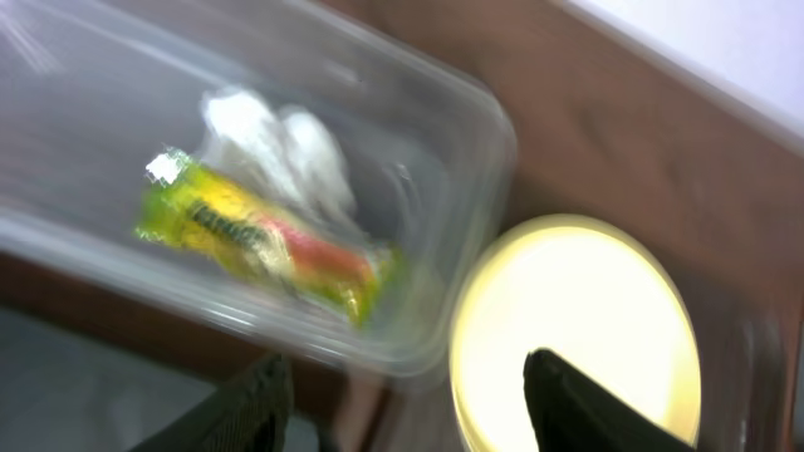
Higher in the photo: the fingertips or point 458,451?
The fingertips

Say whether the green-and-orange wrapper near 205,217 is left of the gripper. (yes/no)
Yes

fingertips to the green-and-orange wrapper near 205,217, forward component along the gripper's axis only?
Roughly 11.1 cm

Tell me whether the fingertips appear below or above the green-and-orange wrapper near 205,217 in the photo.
Below

